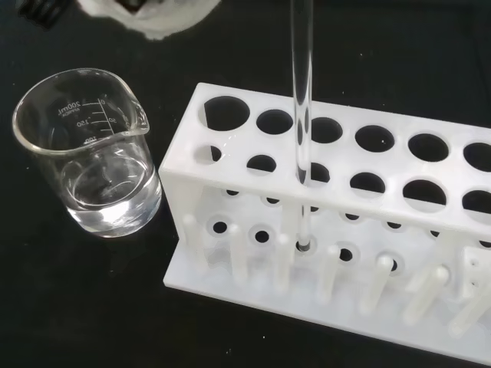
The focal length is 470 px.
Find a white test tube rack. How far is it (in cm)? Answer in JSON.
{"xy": [337, 230], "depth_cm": 31.9}
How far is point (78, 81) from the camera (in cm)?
28.9
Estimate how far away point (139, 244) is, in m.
0.33
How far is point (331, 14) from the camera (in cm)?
46.1
